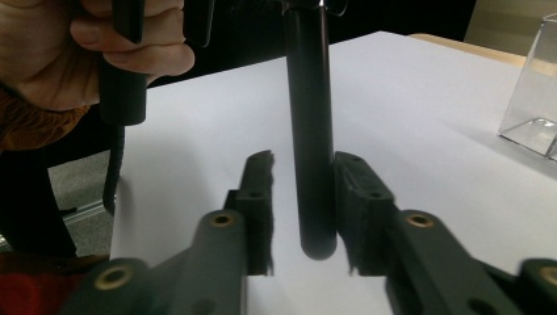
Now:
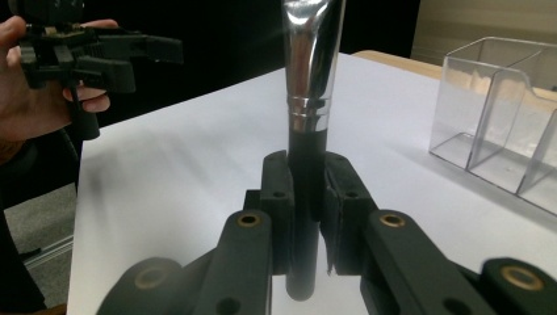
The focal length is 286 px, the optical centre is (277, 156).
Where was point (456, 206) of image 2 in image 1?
[533, 193]
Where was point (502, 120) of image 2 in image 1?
out of view
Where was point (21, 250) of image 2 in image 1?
[60, 207]
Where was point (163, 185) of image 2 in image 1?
[206, 146]
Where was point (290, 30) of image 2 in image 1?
moved
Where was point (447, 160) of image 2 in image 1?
[521, 144]
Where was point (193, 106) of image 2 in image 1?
[236, 75]
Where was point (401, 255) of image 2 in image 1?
on the gripper
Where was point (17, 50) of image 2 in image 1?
out of view
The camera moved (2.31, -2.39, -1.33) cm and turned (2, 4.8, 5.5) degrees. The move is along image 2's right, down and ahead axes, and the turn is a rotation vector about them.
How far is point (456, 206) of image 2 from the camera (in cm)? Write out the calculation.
Same point in image 1: (533, 193)
Lens distortion: small
With the camera's turn undone = (533, 193) rotated by (-2, -4.8, -5.5) degrees = (496, 178)
Shift in x = 496 - 456 = 40 px
Pixels from centre = 496 - 277 = 219 px
Depth = (focal length · move right - pixels from centre · move ahead) / shift = (286 · 2.31 - 219 · (-1.33)) / 40 = (660.66 - (-291.27)) / 40 = 951.93 / 40 = 23.8 cm
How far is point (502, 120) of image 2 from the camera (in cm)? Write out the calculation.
Same point in image 1: out of view, so can't triangulate
Estimated depth ≈ 21.5 cm
